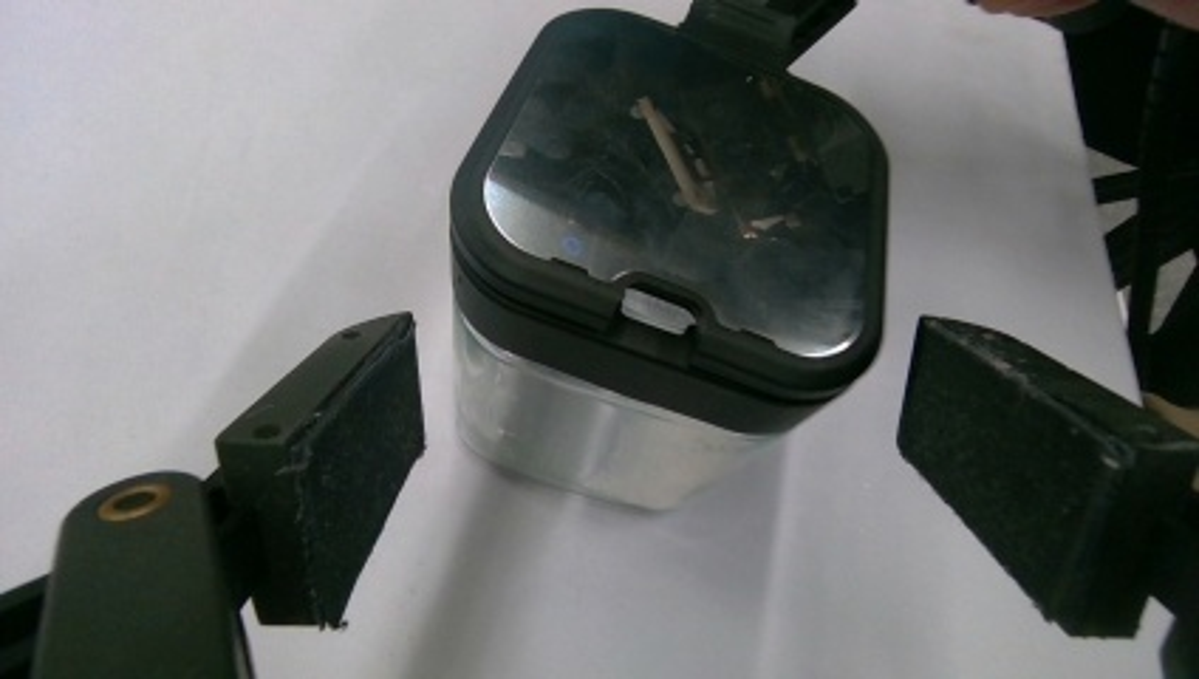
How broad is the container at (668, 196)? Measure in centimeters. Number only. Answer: 7.3
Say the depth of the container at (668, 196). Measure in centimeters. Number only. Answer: 10.5
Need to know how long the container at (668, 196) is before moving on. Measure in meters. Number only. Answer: 0.103
